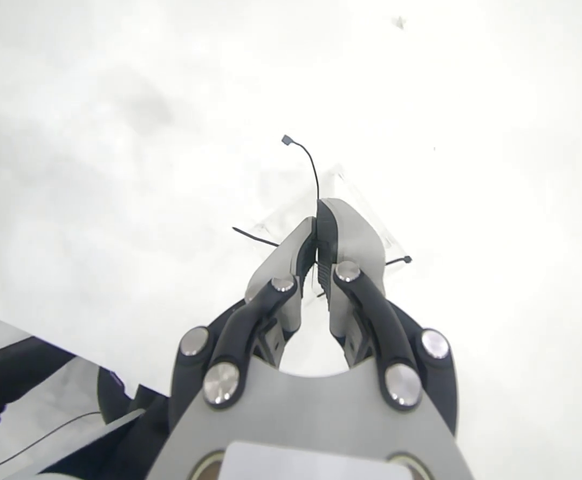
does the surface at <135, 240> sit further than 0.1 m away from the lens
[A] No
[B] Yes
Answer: [B] Yes
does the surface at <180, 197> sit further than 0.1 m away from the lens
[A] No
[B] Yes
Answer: [B] Yes
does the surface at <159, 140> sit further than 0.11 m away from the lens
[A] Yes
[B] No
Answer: [A] Yes
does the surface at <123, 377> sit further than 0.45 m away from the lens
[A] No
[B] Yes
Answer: [A] No
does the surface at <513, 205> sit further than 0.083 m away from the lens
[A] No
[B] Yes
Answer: [B] Yes
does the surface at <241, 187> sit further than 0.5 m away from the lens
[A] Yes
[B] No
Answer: [B] No
